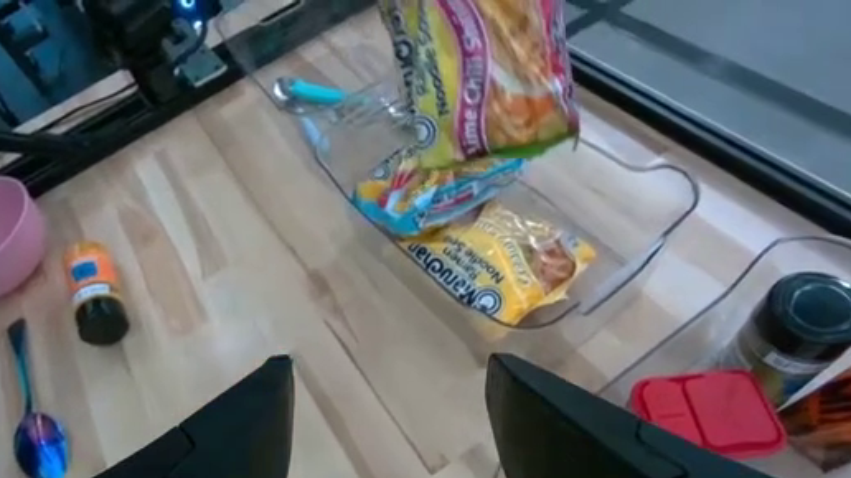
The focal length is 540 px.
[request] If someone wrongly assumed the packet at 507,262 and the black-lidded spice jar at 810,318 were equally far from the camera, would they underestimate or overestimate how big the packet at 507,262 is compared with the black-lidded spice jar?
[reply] Underestimate
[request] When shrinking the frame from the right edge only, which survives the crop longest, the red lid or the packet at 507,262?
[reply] The packet
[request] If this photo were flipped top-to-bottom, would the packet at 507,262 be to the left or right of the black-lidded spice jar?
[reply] Left
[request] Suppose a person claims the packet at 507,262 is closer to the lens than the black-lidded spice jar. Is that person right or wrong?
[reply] Wrong
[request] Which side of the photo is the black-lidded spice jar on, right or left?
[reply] Right
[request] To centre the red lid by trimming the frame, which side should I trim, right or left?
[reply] Left
